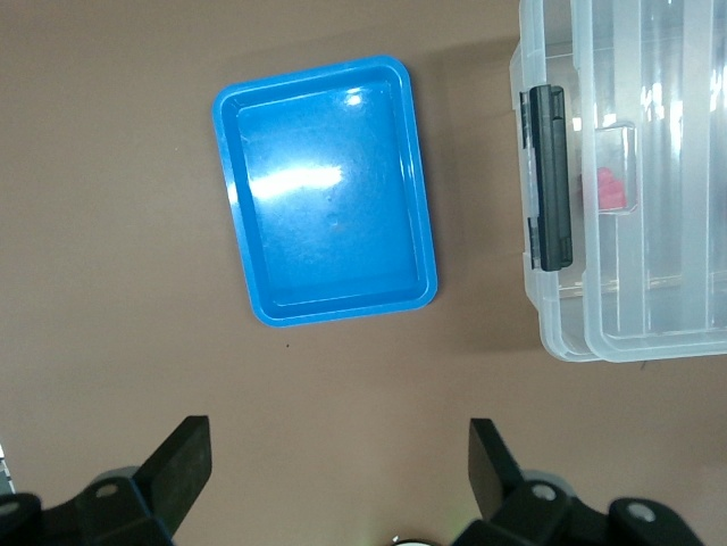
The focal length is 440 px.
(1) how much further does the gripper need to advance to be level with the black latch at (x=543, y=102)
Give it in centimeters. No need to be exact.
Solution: 27 cm
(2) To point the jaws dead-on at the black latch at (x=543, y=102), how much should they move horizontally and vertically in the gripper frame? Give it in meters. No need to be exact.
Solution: Right by 0.18 m / up by 0.20 m
